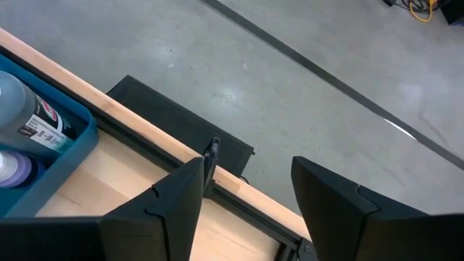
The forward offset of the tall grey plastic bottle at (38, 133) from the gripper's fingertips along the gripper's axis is 9cm.
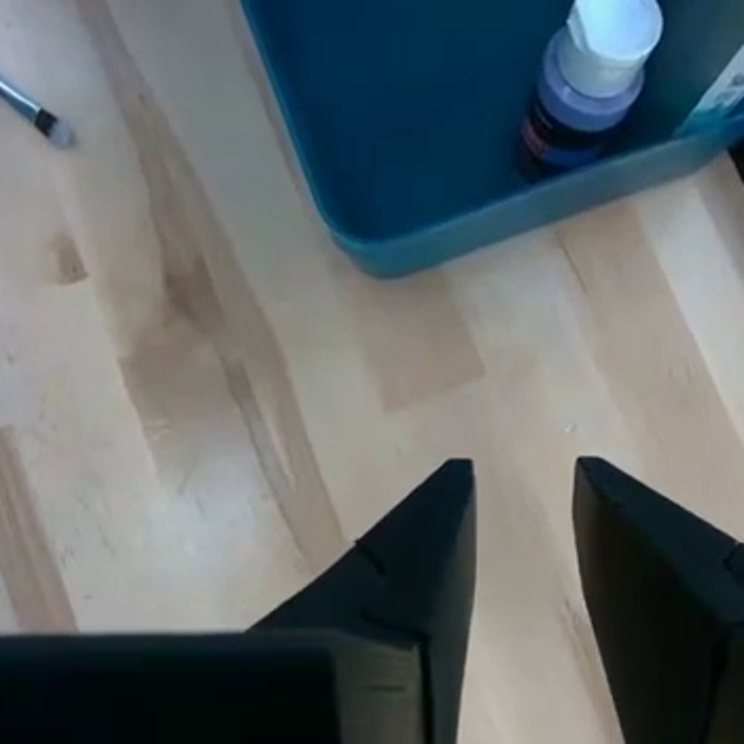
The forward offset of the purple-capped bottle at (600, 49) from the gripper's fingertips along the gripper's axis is 12cm.
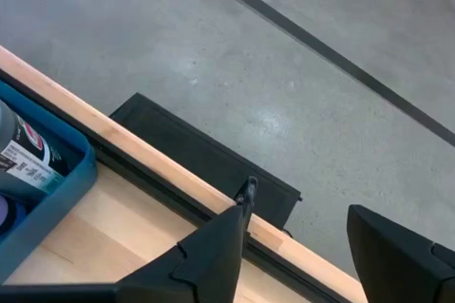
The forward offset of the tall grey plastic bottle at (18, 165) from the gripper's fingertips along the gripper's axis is 9cm.
